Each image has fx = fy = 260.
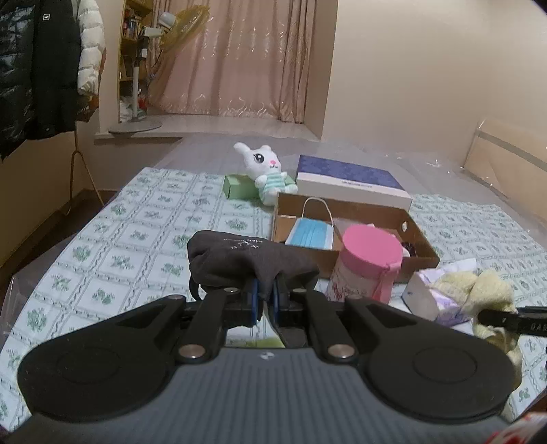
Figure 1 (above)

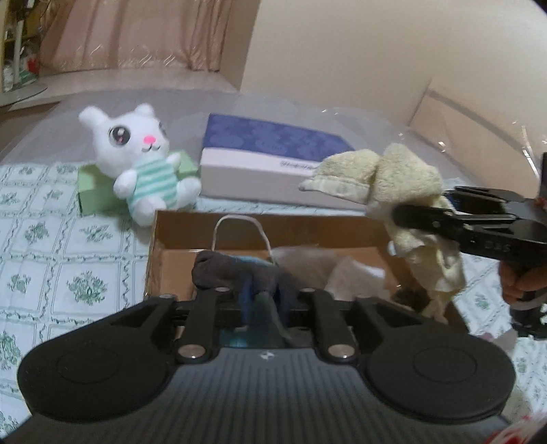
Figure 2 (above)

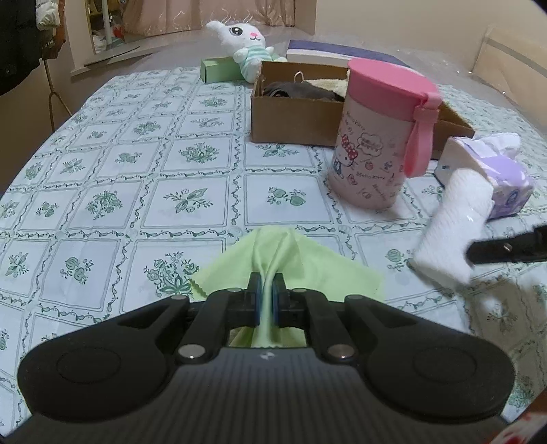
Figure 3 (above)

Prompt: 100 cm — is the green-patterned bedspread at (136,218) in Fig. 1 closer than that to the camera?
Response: yes

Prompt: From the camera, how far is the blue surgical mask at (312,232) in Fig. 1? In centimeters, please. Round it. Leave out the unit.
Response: 56

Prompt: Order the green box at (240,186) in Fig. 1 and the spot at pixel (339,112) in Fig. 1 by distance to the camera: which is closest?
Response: green box at (240,186) in Fig. 1

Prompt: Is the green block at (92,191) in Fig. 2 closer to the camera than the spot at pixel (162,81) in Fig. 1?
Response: yes

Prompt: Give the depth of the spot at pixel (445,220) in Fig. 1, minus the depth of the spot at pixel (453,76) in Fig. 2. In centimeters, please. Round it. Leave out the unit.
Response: -62

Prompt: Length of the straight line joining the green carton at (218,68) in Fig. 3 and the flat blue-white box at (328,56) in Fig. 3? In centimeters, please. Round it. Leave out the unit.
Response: 25

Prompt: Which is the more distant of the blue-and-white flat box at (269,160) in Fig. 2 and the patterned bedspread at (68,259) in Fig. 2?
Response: blue-and-white flat box

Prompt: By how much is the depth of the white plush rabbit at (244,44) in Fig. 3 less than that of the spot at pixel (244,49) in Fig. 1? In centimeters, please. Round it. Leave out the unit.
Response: 136

